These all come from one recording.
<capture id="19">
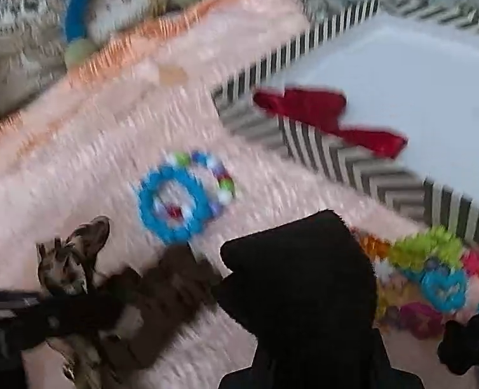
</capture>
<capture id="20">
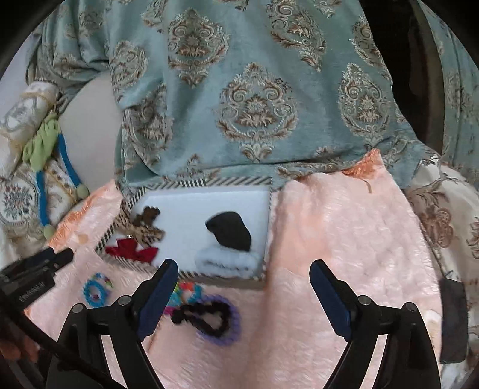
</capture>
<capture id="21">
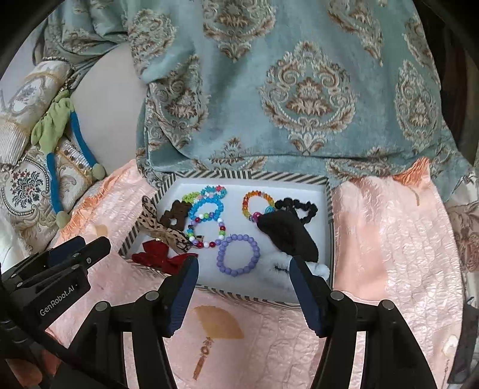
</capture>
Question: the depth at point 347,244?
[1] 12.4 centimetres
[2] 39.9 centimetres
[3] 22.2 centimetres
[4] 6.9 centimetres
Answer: [3] 22.2 centimetres

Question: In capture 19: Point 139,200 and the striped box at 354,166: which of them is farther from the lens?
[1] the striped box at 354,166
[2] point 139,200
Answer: [2] point 139,200

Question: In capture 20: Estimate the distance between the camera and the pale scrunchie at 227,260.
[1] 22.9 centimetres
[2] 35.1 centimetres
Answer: [1] 22.9 centimetres

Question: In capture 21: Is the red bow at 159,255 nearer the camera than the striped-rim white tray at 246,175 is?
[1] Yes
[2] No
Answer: [1] Yes

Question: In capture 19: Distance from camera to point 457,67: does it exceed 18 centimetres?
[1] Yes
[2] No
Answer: [1] Yes

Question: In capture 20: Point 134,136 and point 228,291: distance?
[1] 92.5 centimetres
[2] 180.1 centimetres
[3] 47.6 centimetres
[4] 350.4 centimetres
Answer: [3] 47.6 centimetres

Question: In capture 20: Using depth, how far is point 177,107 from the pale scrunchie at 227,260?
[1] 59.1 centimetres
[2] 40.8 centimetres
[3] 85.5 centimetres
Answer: [2] 40.8 centimetres

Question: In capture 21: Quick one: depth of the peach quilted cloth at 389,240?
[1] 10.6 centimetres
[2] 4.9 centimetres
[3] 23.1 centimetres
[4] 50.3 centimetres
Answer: [3] 23.1 centimetres

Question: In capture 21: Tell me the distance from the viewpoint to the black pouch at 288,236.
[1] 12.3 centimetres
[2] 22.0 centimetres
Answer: [2] 22.0 centimetres

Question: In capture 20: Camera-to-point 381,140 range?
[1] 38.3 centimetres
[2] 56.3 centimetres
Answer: [1] 38.3 centimetres

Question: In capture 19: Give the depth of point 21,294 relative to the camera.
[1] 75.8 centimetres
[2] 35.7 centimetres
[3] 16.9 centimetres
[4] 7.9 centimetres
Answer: [3] 16.9 centimetres

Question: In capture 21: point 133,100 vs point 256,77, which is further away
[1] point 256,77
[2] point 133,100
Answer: [2] point 133,100

